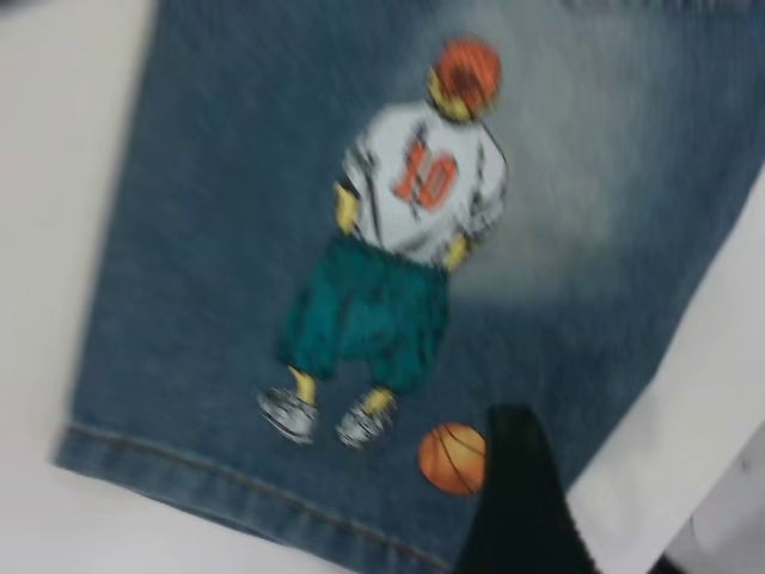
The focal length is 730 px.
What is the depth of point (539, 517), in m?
0.09
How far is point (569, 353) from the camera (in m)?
0.30
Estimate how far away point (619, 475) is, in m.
0.31
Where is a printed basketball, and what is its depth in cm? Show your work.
Position in the image: (452, 451)
Edge pixels: (451, 422), (451, 493)
Apparent size = 493 - 422 = 71 px
Physical size ≈ 2.9 cm
Depth = focal length · physical size / apparent size = 730 · 2.9 / 71 = 29.8 cm
